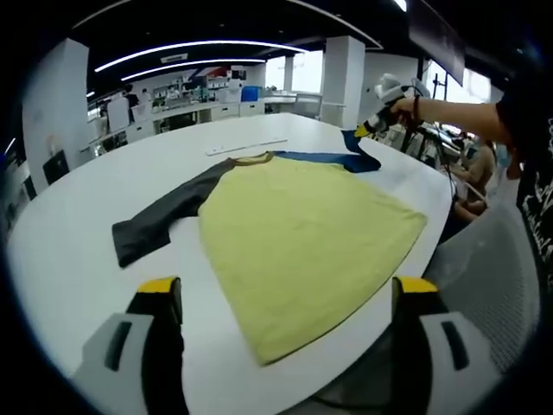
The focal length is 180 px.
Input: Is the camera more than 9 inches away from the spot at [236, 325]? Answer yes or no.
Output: no
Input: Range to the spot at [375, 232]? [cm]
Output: 27.0 centimetres, roughly.
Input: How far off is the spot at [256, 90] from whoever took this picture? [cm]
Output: The camera is 236.0 centimetres from the spot at [256, 90].
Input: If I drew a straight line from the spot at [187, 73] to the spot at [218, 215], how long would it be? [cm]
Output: About 725.9 centimetres.
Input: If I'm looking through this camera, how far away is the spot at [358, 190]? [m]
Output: Looks like 0.374 metres.
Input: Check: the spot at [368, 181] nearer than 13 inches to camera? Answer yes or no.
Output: no
